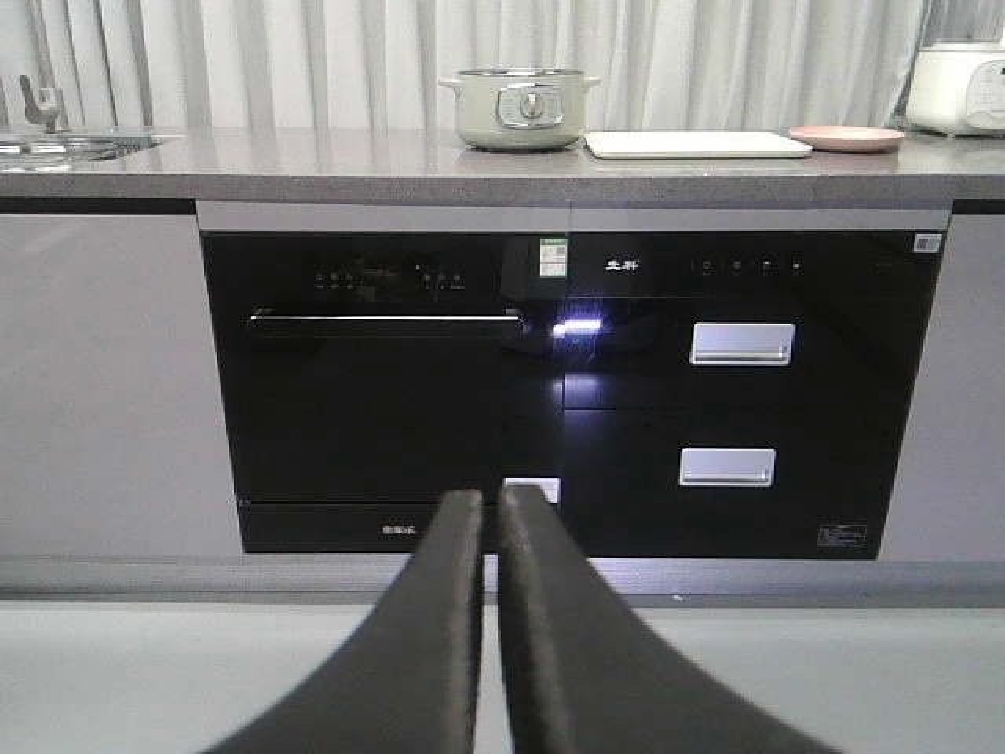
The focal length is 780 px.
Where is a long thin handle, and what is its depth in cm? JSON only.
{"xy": [507, 325], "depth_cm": 124.8}
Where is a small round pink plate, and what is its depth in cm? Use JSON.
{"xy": [836, 142], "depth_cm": 136.7}
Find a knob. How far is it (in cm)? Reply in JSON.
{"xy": [531, 102], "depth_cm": 134.3}
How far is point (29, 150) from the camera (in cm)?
141.1
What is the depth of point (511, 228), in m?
1.225
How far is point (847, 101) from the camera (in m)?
1.732
